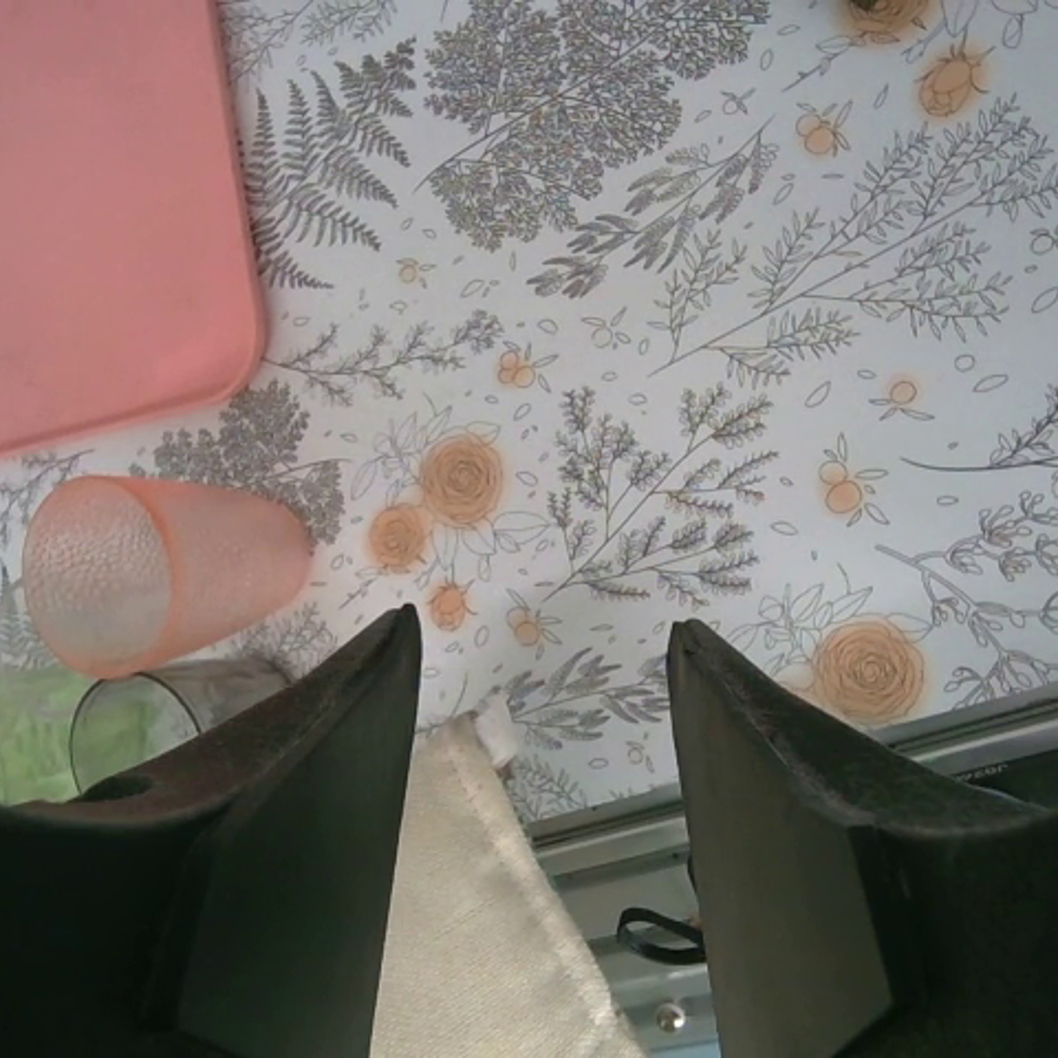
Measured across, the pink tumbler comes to 0.068 m.
